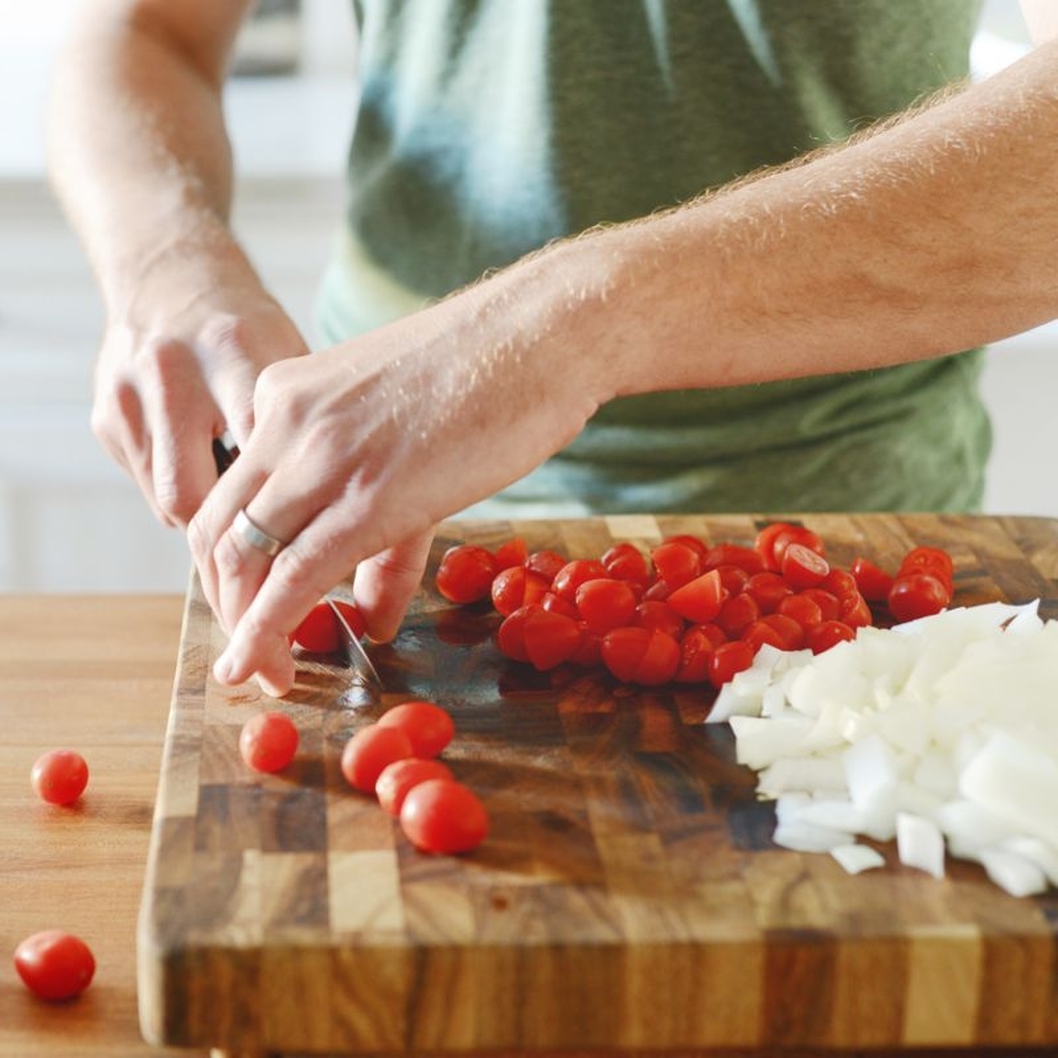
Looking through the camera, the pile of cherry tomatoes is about 96.4 centimeters away.
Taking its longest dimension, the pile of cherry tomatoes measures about 19.5 centimeters.
